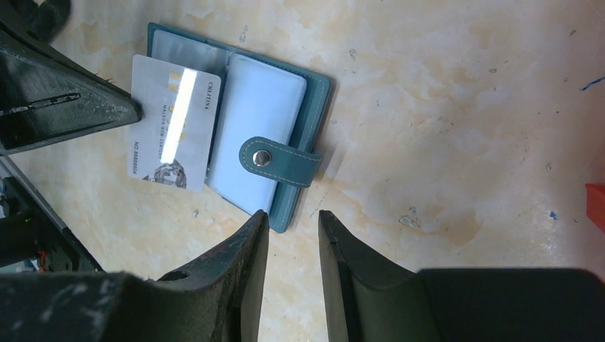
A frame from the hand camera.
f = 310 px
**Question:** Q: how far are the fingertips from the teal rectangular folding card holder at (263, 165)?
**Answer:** 3.5 centimeters

